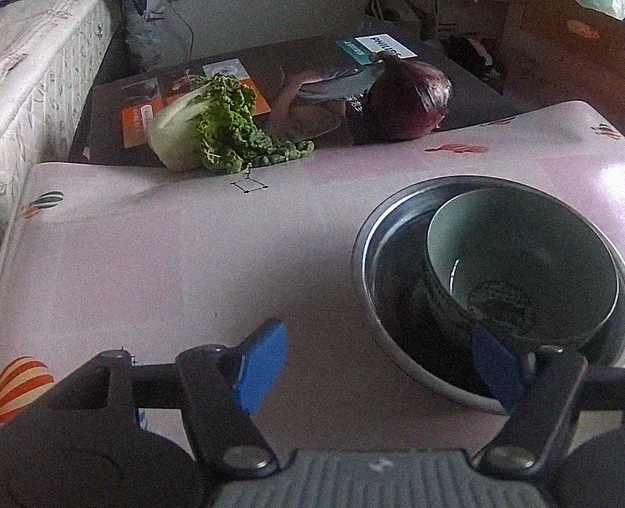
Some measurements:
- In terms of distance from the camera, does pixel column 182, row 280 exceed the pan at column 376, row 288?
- yes
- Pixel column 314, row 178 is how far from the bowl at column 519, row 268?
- 0.180 metres
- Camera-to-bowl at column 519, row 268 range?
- 0.255 metres
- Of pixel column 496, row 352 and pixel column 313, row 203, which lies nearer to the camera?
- pixel column 496, row 352
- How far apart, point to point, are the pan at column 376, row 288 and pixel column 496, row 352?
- 0.120 metres
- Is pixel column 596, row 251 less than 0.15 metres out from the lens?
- no
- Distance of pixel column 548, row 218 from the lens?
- 0.250 metres
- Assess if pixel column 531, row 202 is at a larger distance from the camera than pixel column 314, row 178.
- no
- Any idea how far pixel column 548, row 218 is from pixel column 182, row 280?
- 0.241 metres
